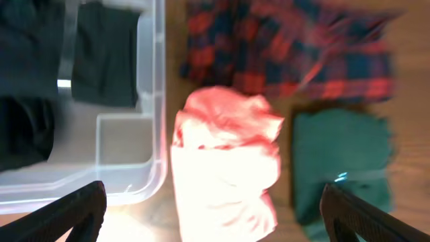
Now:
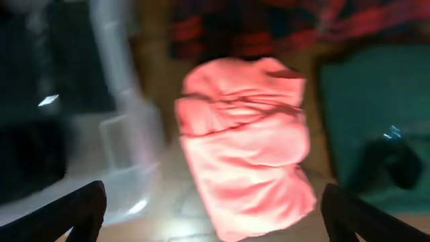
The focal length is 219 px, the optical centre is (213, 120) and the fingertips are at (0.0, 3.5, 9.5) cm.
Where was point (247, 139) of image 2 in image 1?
[229, 159]
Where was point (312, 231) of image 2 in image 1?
out of view
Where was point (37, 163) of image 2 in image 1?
[26, 139]
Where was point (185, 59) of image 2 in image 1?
[193, 80]
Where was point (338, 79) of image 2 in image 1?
[308, 127]
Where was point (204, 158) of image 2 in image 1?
[188, 170]
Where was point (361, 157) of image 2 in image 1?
[316, 192]
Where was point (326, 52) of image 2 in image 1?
[301, 105]
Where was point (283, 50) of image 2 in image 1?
[272, 94]
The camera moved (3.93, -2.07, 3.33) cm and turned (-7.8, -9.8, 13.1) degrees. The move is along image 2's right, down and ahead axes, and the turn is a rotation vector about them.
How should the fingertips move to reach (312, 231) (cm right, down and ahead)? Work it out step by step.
In image 1: out of view, so can't triangulate
Depth ~ 28.3 cm
Right of the camera ~ 13.1 cm
Down from the camera ~ 14.6 cm
Offset = (right, down, depth) - fingertips = (13.1, 14.6, 28.3) - (0.0, 3.5, 9.5) = (13.1, 11.1, 18.8) cm
Between the fingers? no
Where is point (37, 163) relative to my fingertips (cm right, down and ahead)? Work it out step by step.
In image 1: (26, 139)
Lens distortion: small
With the camera's turn undone = (26, 139) rotated by (7.8, 9.8, -13.1) degrees = (89, 142)
Disparity in x = 89 - 37 = 52 px
Pixels from centre = 89 - 213 = -124 px
Depth = (focal length * move right - pixels from centre * move ahead) / disparity = (219 * 3.93 - (-124) * 3.33) / 52 = (860.67 - (-412.92)) / 52 = 1273.59 / 52 = 24.5 cm
Right of the camera ~ -20.0 cm
Down from the camera ~ 4.9 cm
Offset = (right, down, depth) - fingertips = (-20.0, 4.9, 24.5) - (0.0, 3.5, 9.5) = (-20.0, 1.4, 15.0) cm
Between the fingers? no
